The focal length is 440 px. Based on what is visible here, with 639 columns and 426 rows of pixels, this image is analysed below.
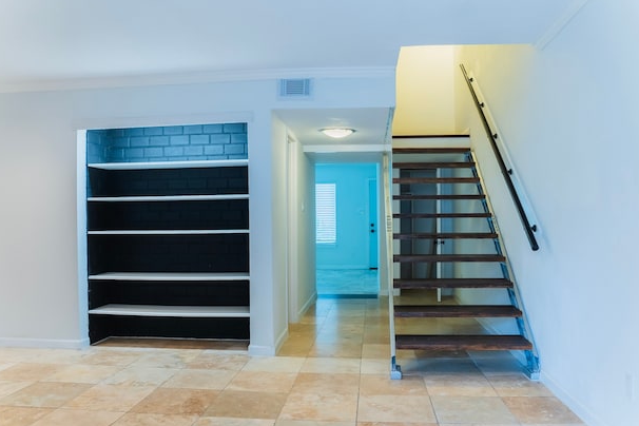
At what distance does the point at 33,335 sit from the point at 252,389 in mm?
2400

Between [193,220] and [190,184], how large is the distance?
1.19 ft

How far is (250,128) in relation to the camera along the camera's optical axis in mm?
3736

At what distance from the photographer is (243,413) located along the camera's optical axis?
2.63 m

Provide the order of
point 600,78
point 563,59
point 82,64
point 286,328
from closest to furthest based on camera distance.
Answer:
point 600,78, point 563,59, point 82,64, point 286,328

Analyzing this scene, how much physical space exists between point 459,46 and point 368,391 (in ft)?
15.4

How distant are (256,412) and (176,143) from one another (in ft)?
8.96

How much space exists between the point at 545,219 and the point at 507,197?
81cm

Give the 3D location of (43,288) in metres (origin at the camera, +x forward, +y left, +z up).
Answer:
(4.04, 2.50, -0.68)

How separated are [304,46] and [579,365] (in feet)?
8.88

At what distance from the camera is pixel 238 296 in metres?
4.29

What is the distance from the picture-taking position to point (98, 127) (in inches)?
155

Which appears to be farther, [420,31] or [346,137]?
[346,137]

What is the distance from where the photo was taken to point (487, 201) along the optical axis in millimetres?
4415

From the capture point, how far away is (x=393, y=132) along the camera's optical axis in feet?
20.5

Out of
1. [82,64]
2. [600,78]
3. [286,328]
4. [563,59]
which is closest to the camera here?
[600,78]

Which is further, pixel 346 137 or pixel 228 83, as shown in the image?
pixel 346 137

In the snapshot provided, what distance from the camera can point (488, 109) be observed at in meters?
4.47

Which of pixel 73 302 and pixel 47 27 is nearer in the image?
pixel 47 27

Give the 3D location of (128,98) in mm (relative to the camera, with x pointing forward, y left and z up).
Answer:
(3908, 1679, 1004)

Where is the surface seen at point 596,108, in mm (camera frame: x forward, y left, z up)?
(2390, -1508, 572)

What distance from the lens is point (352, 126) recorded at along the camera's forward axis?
14.3 ft

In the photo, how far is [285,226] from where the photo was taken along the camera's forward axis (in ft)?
14.3
